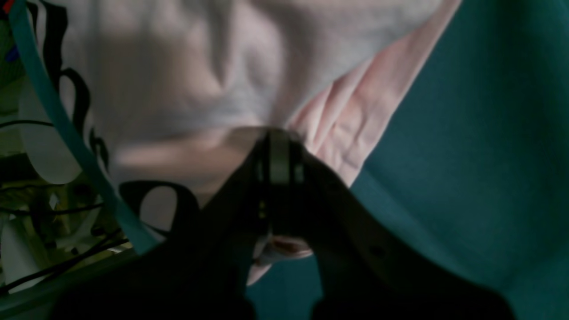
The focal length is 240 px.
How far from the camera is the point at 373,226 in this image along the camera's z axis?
0.064 meters

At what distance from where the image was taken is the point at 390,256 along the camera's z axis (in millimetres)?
55

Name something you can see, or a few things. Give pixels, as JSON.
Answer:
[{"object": "T-shirt", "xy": [178, 80]}]

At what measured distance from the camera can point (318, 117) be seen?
113 millimetres

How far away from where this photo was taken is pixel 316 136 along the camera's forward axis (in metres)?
0.114

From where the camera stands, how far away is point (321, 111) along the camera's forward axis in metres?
0.112
